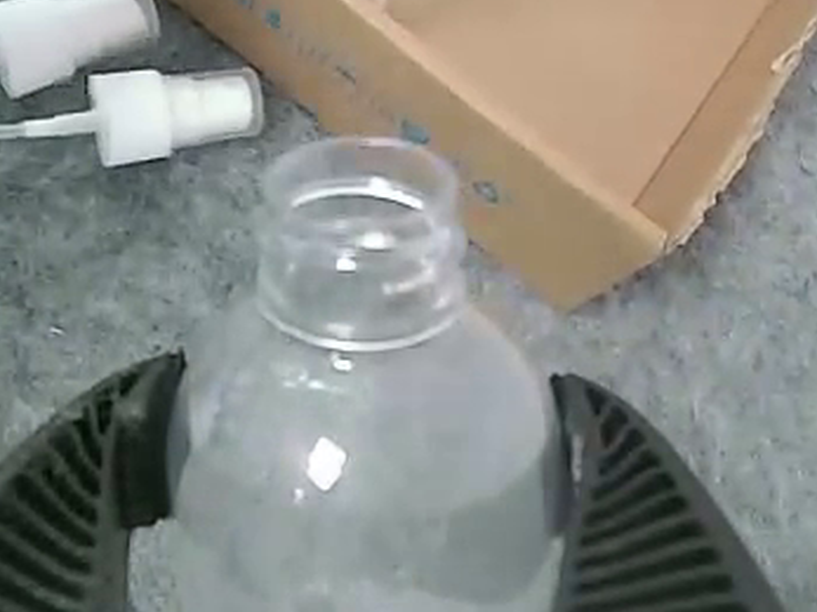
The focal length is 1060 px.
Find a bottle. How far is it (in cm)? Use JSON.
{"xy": [368, 450], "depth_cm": 12.3}
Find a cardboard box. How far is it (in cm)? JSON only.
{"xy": [596, 60], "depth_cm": 32.8}
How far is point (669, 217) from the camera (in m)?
0.258
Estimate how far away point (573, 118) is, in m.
0.315
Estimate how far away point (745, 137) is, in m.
0.260
